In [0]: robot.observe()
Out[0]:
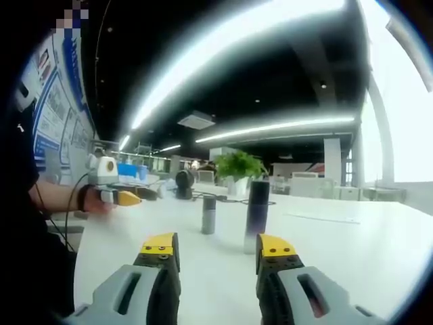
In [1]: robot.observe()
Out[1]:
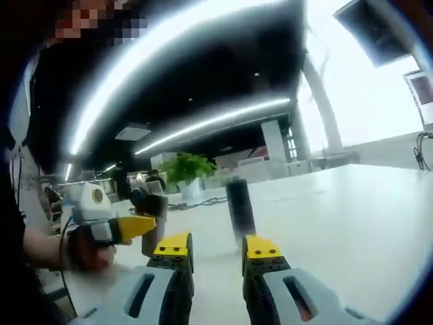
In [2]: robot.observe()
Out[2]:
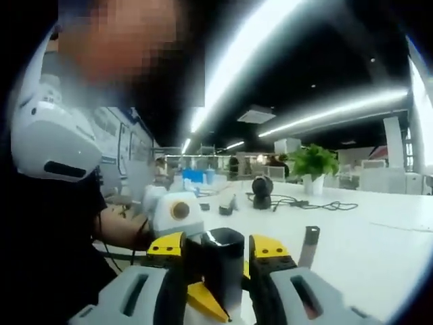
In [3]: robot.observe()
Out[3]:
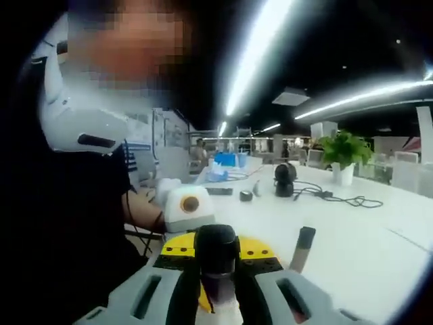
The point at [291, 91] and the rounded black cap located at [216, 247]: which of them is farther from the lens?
the point at [291, 91]
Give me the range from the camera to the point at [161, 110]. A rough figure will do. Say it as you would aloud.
two thousand seven hundred forty-eight millimetres
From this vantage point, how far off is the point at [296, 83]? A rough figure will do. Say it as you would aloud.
two thousand six hundred thirty-two millimetres
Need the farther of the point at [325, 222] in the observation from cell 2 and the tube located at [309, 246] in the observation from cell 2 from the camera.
the point at [325, 222] in the observation from cell 2
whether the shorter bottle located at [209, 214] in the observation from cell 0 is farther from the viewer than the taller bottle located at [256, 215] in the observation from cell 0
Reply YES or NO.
YES
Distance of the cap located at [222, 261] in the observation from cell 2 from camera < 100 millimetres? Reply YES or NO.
YES
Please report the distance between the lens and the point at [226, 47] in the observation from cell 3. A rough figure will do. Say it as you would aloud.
one thousand seven hundred fifty-one millimetres
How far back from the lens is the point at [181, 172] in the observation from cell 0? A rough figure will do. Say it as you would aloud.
six hundred sixty-nine millimetres
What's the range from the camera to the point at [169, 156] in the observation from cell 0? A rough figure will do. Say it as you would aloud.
five thousand one hundred ten millimetres
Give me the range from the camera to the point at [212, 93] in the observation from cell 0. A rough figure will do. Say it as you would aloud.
two thousand seven hundred fifty-three millimetres
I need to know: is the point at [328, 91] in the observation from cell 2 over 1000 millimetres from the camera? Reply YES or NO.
YES
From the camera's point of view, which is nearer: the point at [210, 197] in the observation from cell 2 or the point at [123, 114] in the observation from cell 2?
the point at [210, 197] in the observation from cell 2
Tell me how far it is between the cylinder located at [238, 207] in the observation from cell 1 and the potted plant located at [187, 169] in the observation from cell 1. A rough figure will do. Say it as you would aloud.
seven hundred sixteen millimetres
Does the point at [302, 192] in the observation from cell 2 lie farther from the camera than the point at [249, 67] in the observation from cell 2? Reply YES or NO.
NO
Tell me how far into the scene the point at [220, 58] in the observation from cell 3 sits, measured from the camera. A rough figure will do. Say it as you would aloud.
two thousand fifty-six millimetres
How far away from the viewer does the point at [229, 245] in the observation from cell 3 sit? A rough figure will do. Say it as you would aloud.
ninety millimetres
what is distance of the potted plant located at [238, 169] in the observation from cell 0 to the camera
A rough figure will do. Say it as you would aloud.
nine hundred twenty-five millimetres
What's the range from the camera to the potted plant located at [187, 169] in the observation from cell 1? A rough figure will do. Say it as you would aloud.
eight hundred seventy-four millimetres
